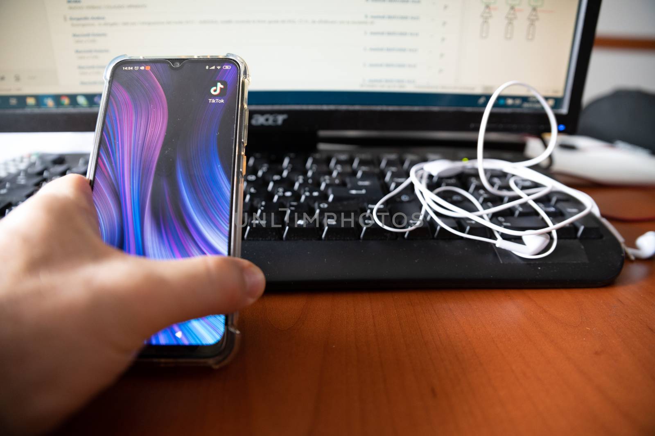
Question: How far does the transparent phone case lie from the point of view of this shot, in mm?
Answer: 247 millimetres

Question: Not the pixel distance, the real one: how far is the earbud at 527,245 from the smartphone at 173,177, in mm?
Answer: 199 millimetres

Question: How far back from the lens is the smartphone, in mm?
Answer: 254 millimetres

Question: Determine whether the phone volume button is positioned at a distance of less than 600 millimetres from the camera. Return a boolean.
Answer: True

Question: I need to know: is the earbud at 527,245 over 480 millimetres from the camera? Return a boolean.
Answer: False

